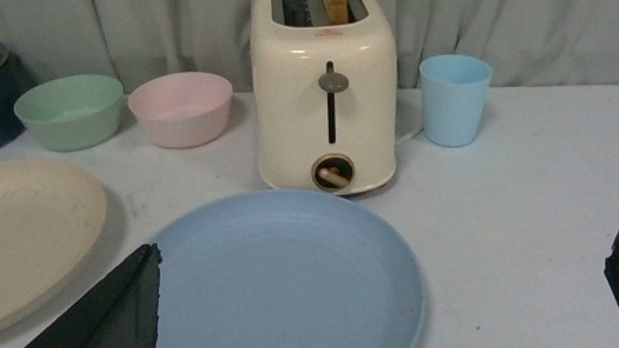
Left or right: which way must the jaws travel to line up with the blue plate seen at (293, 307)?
Left.
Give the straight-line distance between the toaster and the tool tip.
Approx. 349 mm.
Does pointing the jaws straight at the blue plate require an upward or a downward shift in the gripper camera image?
Down.
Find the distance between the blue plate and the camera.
Approx. 412 mm.
